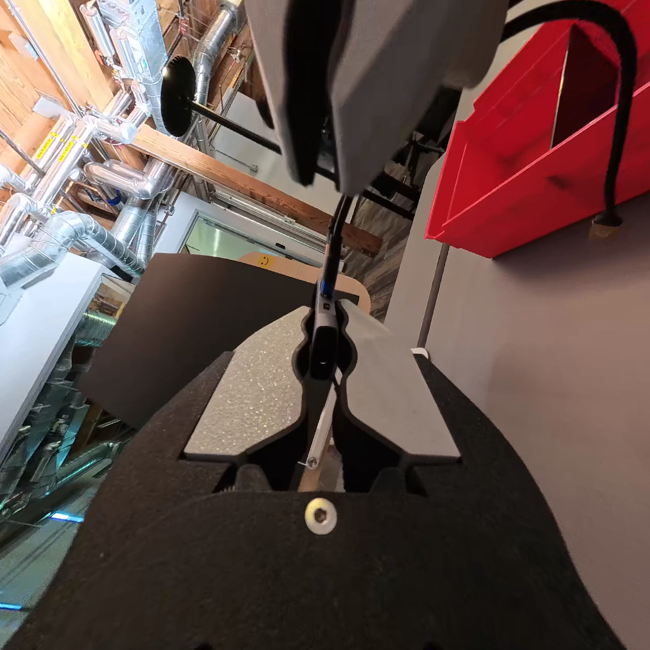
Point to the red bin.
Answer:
(527, 169)

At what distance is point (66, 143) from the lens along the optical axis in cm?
221.2

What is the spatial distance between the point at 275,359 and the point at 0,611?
4853 millimetres

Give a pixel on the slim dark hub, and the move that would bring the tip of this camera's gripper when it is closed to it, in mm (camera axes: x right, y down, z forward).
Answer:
(323,346), offset (1, 16, -46)

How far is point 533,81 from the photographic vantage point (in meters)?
0.338

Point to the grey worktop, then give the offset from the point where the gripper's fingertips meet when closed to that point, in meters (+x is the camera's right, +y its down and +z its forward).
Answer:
(545,387), offset (0.208, 0.067, 0.113)

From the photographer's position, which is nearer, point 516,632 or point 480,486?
point 516,632

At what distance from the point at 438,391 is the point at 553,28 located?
0.456 metres

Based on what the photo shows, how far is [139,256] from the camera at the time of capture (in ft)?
10.465

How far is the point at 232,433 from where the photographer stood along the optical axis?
0.068m

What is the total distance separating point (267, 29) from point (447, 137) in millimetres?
1166

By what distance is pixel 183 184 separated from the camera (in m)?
3.915

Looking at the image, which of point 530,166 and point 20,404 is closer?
point 530,166

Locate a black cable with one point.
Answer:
(336, 239)

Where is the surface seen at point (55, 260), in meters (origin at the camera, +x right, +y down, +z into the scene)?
(-2.133, -0.513, 2.160)

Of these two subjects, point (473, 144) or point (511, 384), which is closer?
point (511, 384)

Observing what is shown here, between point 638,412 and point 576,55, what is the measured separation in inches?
13.71

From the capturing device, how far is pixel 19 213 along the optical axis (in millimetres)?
1960

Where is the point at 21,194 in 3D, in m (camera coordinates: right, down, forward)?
(-2.196, -0.944, 1.974)

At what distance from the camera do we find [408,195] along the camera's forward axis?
8.186 feet

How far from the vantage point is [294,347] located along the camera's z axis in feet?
0.319
